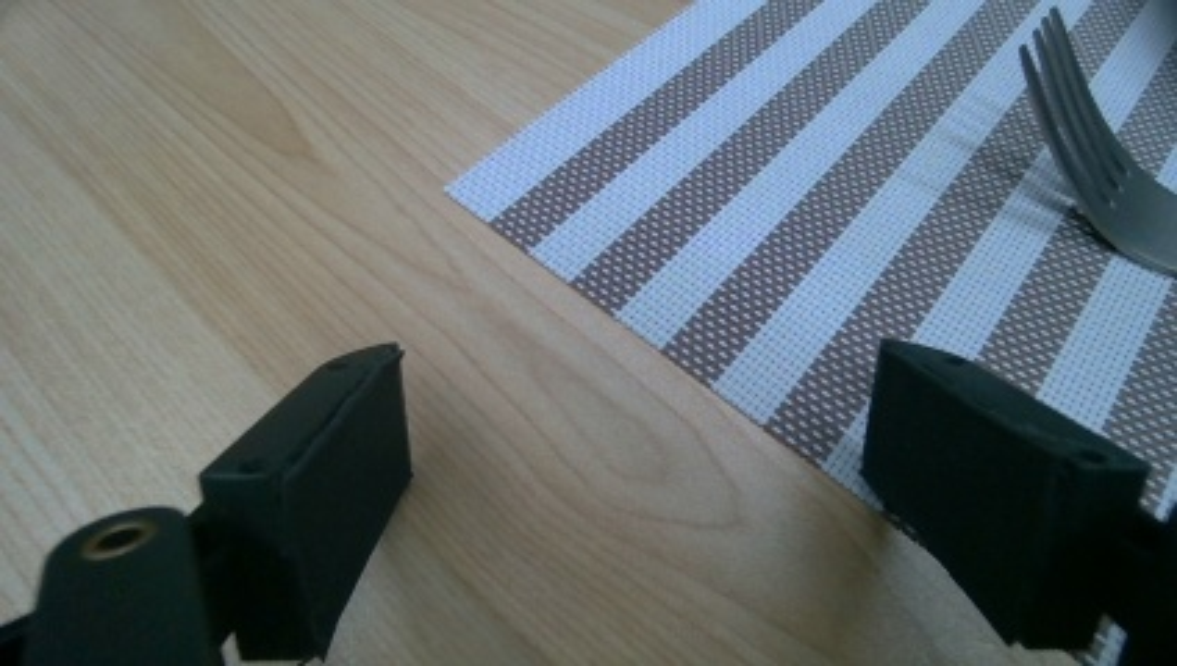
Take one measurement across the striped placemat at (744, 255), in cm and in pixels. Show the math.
Actual size: about 12.4 cm
Edge pixels: (534, 255), (1120, 255)
Size in pixels = 1120 - 534 = 586 px
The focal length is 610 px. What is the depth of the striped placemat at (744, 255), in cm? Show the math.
Distance = focal length * actual size / size in pixels = 610 * 12.4 / 586 = 12.9 cm
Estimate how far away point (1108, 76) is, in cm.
15.5
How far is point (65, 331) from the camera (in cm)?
11.5
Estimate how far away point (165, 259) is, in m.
0.12
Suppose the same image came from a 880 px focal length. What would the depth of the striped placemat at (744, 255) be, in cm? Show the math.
Distance = focal length * actual size / size in pixels = 880 * 12.4 / 586 = 18.6 cm
